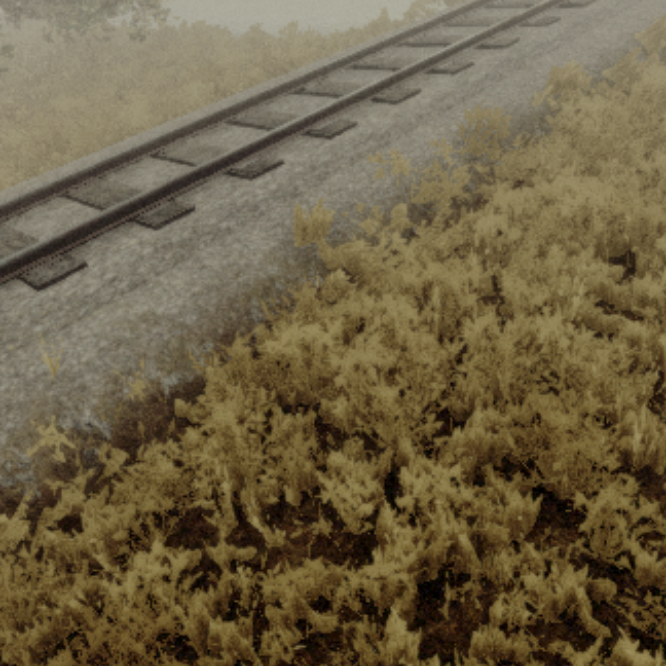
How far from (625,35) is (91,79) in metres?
10.5

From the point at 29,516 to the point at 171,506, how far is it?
112 centimetres

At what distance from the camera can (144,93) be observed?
1353 centimetres

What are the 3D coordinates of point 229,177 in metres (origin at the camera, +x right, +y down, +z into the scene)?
(-1.26, -1.84, 7.81)

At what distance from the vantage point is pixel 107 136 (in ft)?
36.1

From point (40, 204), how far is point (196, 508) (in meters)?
4.95

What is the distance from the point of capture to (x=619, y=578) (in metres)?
3.81

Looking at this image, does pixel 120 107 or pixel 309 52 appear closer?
pixel 120 107

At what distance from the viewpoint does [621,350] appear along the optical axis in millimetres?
5026

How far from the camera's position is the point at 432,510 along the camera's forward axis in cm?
408

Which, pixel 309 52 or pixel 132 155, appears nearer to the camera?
pixel 132 155

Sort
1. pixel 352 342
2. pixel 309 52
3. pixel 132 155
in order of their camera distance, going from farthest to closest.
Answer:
pixel 309 52
pixel 132 155
pixel 352 342

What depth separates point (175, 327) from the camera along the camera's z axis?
5575 millimetres

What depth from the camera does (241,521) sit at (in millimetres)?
4419

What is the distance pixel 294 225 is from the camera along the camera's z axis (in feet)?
20.9

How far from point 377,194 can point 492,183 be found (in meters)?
1.49

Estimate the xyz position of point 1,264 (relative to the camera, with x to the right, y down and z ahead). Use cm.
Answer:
(-319, -66, 610)

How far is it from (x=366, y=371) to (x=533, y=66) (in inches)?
292

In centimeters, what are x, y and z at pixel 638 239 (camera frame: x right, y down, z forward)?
(275, -85, 623)

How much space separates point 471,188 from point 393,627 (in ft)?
18.2

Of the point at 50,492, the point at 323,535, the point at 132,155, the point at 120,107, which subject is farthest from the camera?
the point at 120,107

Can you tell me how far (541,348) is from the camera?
5.25m

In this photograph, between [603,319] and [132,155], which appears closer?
[603,319]
